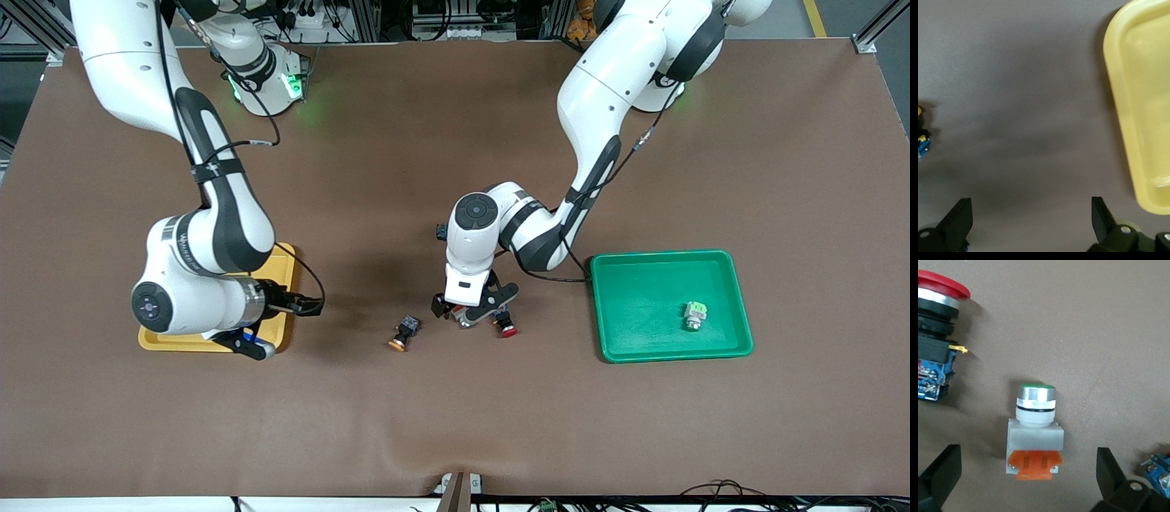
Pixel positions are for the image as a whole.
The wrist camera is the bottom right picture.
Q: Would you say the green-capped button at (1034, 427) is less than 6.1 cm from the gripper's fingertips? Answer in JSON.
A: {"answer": true}
